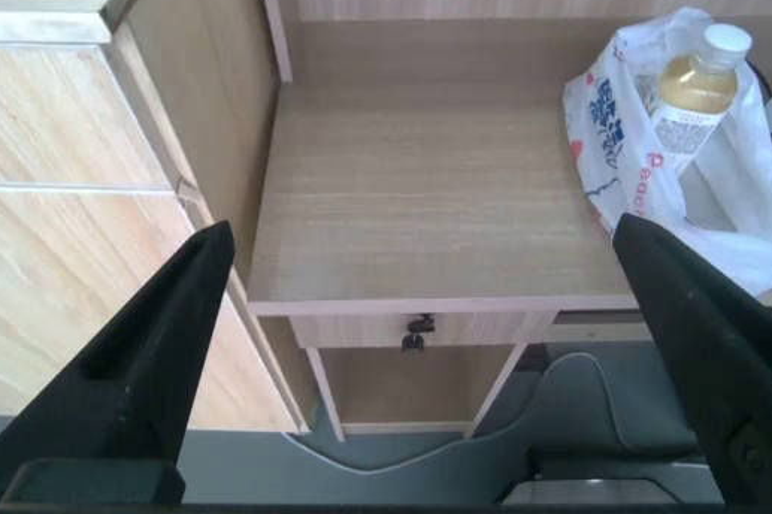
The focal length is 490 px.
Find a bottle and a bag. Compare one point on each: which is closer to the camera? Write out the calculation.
Bottle: pixel (696, 88), depth ~ 43.3 cm
Bag: pixel (742, 215), depth ~ 50.1 cm
Depths: 43.3 < 50.1
Closer: bottle
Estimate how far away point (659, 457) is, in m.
1.067
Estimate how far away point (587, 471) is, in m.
1.052
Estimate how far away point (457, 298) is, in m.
0.473
